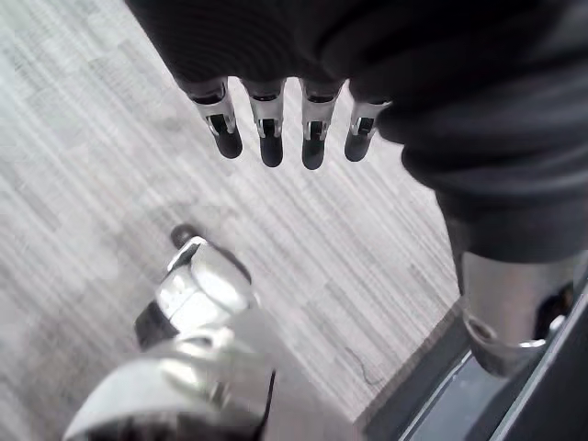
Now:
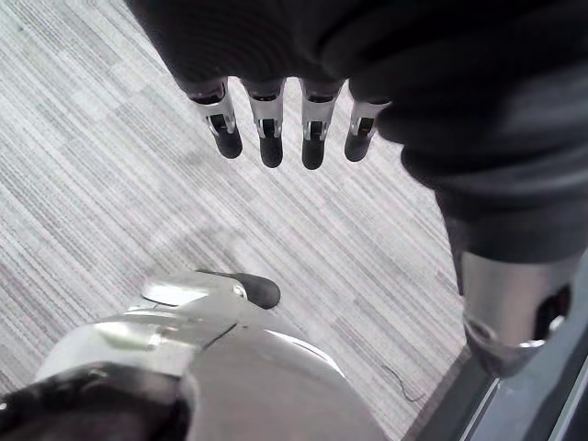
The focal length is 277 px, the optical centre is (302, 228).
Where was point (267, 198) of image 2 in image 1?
[248, 175]
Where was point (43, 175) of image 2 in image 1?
[8, 127]
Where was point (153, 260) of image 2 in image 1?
[122, 227]
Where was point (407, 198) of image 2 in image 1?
[389, 189]
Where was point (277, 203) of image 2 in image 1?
[257, 180]
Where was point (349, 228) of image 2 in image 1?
[329, 213]
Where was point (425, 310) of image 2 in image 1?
[394, 299]
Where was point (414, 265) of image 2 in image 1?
[389, 255]
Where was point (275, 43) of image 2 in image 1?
on the gripper
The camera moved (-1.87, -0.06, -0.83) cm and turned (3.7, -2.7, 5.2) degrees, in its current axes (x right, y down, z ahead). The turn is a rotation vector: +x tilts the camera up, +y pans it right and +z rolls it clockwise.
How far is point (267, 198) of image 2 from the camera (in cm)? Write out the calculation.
Match in image 1: (248, 175)
Lens distortion: small
Without the rotation = (248, 175) rotated by (-3.7, 2.7, -5.2) degrees = (258, 198)
Disparity in x = 258 - 267 = -9 px, too small to triangulate
Estimated depth ~ 60.1 cm
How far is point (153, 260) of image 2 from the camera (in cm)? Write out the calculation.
Match in image 1: (122, 227)
Lens distortion: small
Without the rotation = (122, 227) rotated by (-3.7, 2.7, -5.2) degrees = (141, 260)
Disparity in x = 141 - 153 = -12 px
Pixels from centre = 141 - 302 = -161 px
Depth = (focal length * move right - pixels from centre * move ahead) / disparity = (277 * (-1.87) - (-161) * (-0.83)) / (-12) = (-517.99 - 133.63) / (-12) = -651.62 / (-12) = 54.3 cm
